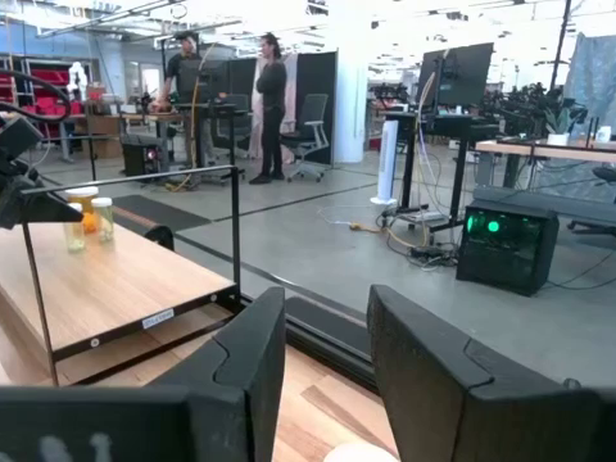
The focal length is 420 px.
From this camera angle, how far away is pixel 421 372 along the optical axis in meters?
0.07

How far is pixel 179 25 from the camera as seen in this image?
15.898 feet

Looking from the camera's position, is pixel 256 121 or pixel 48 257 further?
pixel 256 121

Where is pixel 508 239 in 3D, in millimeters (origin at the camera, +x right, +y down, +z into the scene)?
(1188, 50, 2525)

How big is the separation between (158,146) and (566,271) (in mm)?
3751

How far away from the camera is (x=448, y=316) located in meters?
2.28

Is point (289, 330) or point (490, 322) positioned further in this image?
point (490, 322)

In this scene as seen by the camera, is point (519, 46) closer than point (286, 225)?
No

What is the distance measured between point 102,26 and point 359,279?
13.798 ft

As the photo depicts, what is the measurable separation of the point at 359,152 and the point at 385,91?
0.83 meters

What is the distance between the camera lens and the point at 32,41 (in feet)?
14.34

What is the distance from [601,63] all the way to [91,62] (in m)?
5.03

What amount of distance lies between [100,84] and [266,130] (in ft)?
6.52

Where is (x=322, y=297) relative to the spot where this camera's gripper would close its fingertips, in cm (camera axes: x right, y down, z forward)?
(7.7, 36.4, 232.0)

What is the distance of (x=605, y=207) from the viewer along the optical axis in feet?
8.37

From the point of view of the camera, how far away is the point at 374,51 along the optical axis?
205.89 inches

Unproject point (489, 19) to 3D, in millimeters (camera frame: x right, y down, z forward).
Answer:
(2085, -2432, 4888)

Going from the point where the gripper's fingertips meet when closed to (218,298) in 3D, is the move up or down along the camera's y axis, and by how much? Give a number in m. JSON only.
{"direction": "down", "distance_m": 0.056}

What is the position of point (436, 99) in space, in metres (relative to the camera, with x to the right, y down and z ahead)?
(0.895, -0.917, 2.953)

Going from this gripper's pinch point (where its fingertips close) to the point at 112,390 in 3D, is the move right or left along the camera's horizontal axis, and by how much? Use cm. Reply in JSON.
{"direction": "left", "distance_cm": 2.2}

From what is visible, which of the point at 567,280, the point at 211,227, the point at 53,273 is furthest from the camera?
the point at 211,227

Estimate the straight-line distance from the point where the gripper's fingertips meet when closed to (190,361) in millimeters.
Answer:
50

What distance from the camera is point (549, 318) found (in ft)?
7.46

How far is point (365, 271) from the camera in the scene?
280.5 centimetres

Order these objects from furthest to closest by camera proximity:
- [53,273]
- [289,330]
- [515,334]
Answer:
[515,334]
[53,273]
[289,330]

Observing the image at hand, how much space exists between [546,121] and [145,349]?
2789 mm

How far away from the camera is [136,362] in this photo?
0.40 metres
